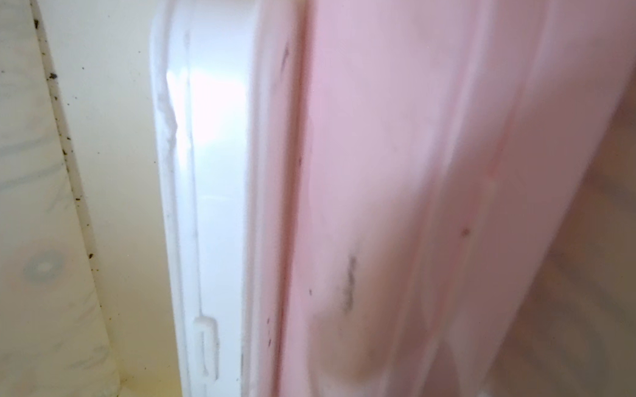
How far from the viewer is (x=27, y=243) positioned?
7.75 inches

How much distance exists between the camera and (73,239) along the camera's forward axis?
21.4cm

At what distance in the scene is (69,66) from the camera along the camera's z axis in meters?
0.18

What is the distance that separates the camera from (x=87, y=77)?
0.18 meters

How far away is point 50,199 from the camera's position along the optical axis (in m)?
0.20
